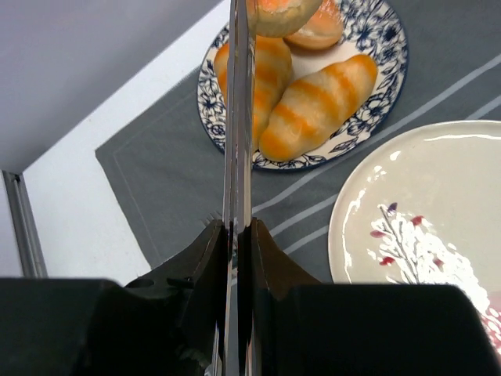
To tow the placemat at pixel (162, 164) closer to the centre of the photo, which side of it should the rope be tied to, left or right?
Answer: right
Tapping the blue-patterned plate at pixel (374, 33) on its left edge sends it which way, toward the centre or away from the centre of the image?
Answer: away from the centre
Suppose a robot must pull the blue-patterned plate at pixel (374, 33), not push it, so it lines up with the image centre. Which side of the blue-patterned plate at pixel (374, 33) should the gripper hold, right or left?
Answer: left
